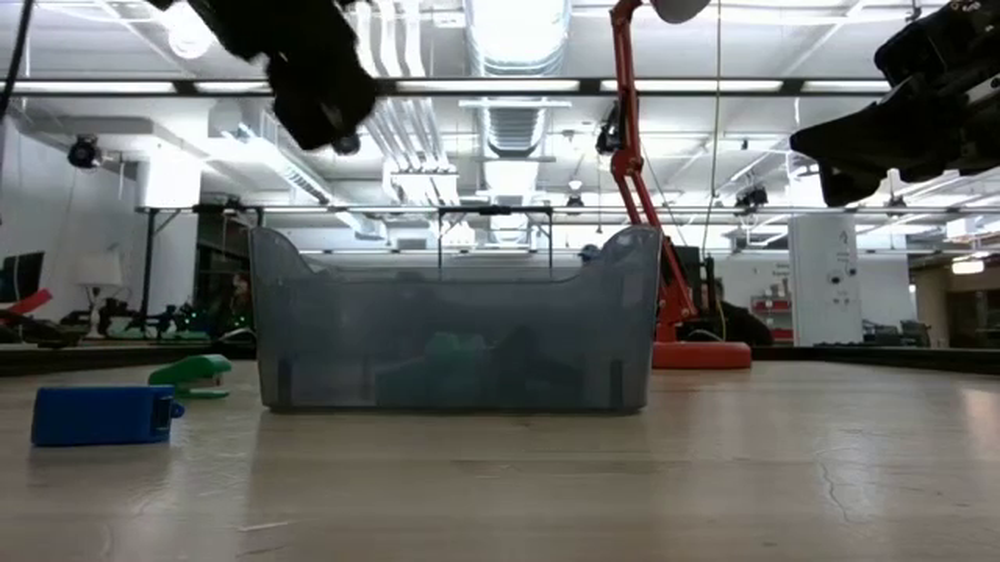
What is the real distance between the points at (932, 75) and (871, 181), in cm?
8.0
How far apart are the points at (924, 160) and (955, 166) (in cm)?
4.8
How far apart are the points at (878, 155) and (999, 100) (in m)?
0.06
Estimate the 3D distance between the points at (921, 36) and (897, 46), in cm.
1.9
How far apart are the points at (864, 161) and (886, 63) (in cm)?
10.0
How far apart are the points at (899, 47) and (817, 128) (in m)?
0.10
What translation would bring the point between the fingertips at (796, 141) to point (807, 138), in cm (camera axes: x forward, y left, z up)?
-0.6, -0.4, 0.0
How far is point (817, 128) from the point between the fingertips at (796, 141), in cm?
1.5
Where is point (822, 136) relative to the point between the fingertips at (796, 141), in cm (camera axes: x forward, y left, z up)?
-0.9, -1.3, 0.1
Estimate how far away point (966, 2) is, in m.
0.34
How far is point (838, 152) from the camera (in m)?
0.35
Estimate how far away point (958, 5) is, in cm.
34.2
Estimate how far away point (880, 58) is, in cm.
39.4
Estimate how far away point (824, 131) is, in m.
0.36
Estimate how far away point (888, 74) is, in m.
0.39
